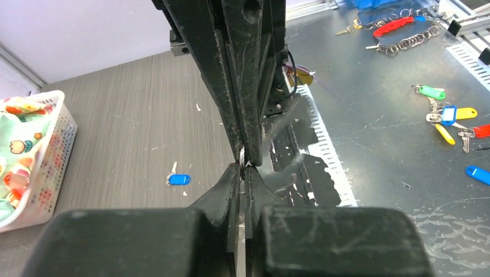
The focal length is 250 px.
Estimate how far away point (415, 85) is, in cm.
54.8
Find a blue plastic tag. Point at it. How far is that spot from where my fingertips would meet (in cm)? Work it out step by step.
Where the fingertips would meet: at (240, 170), depth ≈ 14.9 cm
Blue plastic tag: at (179, 179), depth ≈ 53.7 cm
Ahead = object depth − fingertip depth = 53.7 − 14.9 = 38.8 cm
Right of the fingertips ≈ -13.8 cm
Down from the fingertips ≈ 6.6 cm
Straight-line distance = √(ahead² + right² + down²) = √(38.8² + (-13.8)² + 6.6²) = 41.7 cm
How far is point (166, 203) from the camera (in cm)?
51.7
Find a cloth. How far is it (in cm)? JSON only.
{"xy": [33, 125], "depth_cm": 56.0}
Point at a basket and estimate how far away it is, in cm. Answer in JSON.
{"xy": [33, 213], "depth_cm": 49.2}
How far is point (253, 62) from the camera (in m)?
0.119
